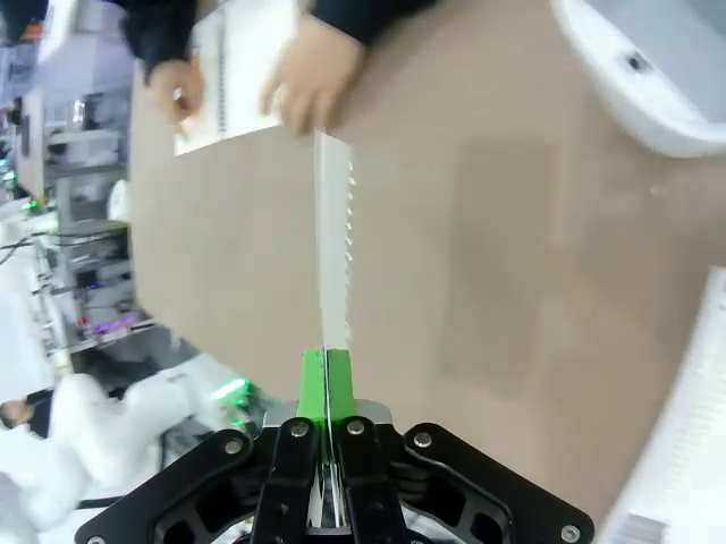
The point at x=23, y=382 appears at a camera distance of 158 cm.
The segment joining the point at x=497, y=308 and the point at x=30, y=226 has a length of 222 cm.
Seen from the camera, the point at x=297, y=104 lies at a depth of 39 cm.
The point at x=185, y=236 is at a depth of 63 cm.
